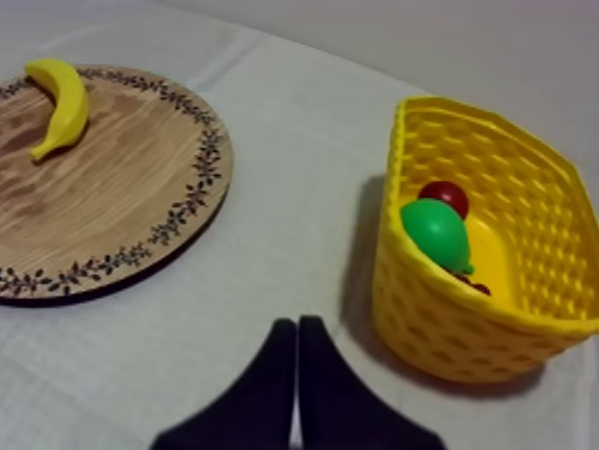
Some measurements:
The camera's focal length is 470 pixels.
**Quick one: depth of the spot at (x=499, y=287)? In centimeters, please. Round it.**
38 cm

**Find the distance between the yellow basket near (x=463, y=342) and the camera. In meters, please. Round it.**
0.26 m

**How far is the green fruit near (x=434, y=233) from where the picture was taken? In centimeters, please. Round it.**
33 cm

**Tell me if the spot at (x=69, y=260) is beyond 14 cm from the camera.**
yep

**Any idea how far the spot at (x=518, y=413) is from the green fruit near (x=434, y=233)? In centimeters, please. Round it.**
15 cm

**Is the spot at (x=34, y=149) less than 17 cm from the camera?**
nope

